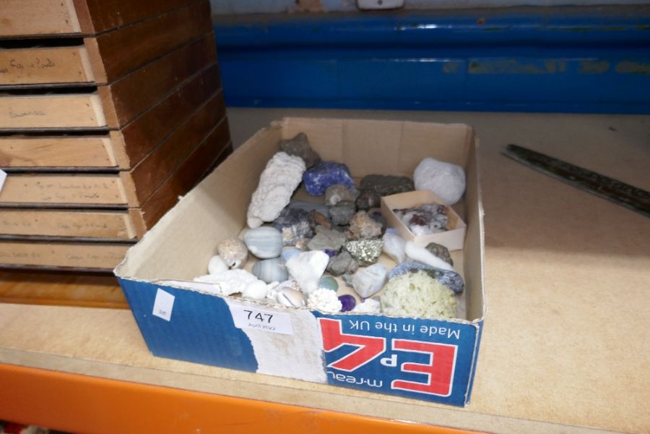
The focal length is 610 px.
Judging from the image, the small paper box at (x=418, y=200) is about 10.5 centimetres long.
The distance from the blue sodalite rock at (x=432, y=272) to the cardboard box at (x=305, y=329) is 17.0 centimetres.
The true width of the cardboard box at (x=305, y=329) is 32.0 centimetres.
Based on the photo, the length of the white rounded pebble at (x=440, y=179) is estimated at 6.7 centimetres.
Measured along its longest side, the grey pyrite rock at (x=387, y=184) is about 6.9 centimetres.
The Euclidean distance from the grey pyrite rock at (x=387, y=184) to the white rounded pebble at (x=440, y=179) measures 7.0 centimetres.
